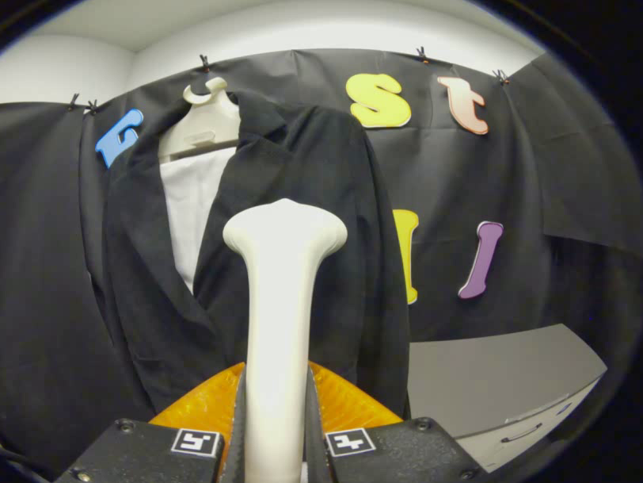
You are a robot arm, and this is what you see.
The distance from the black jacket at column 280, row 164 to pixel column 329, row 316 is 20.2 cm.
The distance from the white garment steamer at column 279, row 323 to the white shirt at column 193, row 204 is 23.9 cm.
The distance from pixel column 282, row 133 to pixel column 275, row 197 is 9.6 cm.
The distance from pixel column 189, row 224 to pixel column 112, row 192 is 14.9 cm.
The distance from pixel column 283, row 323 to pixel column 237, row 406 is 5.3 cm.
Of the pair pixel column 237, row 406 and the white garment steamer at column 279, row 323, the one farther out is the white garment steamer at column 279, row 323.
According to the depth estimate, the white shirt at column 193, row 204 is 28.7 cm from the camera.
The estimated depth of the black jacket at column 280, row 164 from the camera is 27.2 cm.
